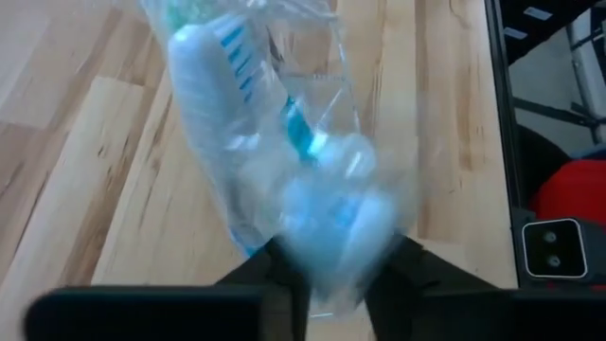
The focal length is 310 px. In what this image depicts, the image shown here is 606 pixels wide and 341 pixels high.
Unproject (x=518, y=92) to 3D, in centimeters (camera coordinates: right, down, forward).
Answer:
(117.4, -44.4, 166.9)

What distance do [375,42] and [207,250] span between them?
248 millimetres

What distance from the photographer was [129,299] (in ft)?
0.111

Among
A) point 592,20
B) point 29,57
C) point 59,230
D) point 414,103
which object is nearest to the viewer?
point 59,230

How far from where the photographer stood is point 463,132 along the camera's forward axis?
11.61 inches

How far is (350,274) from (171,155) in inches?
6.97

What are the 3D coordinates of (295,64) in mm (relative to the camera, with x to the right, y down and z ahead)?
(-8, -96, 272)

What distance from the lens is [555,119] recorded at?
5.508ft

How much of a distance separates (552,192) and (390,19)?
1.412ft

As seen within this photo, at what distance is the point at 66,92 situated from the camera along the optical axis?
8.42 inches

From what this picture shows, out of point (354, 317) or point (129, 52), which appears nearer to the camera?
point (354, 317)

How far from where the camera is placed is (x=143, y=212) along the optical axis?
7.95 inches

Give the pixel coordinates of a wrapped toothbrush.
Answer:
(252, 123)

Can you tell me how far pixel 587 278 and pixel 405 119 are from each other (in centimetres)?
17.5

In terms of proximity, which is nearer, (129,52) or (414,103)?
(129,52)

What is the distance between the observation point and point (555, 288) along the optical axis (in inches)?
8.91

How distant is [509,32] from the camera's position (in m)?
0.523

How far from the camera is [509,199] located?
283 millimetres
